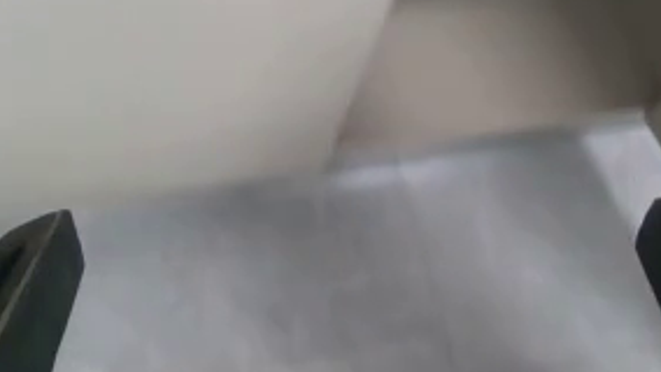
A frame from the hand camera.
which is deeper point <431, 196> or point <189, 75>
Answer:
Point <431, 196>
From the camera, how far is point <299, 40> (mm)?
Answer:
Approx. 529 mm
Compute the depth of point <275, 275> in camera coordinates. [mm]
Answer:
Approx. 804 mm
